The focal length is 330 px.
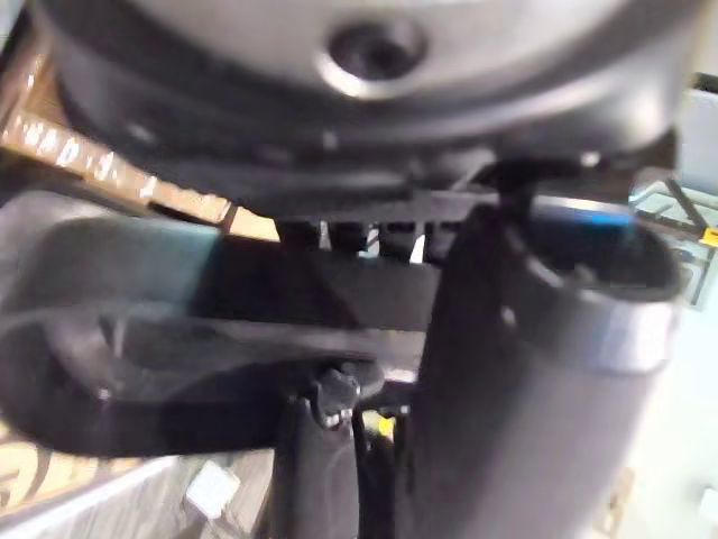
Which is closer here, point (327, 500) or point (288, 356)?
point (327, 500)

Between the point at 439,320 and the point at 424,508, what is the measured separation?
3.8 cm

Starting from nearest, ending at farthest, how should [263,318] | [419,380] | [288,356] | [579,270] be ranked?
[579,270]
[419,380]
[263,318]
[288,356]

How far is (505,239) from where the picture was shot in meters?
0.048

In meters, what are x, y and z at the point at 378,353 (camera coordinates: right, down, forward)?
(0.002, 0.022, 0.112)

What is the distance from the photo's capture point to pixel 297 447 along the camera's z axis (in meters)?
0.088

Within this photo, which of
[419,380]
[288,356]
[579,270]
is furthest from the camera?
[288,356]

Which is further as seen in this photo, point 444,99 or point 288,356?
point 288,356

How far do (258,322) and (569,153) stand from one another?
0.273ft

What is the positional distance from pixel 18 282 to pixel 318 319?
3.44 inches

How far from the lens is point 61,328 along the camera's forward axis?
0.140 metres

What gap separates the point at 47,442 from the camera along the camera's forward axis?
0.152 m

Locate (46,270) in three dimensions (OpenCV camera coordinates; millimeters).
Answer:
(-93, -5, 94)

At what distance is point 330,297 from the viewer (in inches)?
4.10

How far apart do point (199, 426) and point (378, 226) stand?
15.1cm

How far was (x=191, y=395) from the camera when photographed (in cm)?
17.1

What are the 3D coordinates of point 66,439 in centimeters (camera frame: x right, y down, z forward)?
(-14.6, 7.3, 15.6)

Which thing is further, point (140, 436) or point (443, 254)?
point (140, 436)

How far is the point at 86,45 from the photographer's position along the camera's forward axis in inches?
1.58

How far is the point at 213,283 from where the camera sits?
0.330 ft

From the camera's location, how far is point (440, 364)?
0.063 meters

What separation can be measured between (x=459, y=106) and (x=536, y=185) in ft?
0.058

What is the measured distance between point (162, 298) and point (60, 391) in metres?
0.110
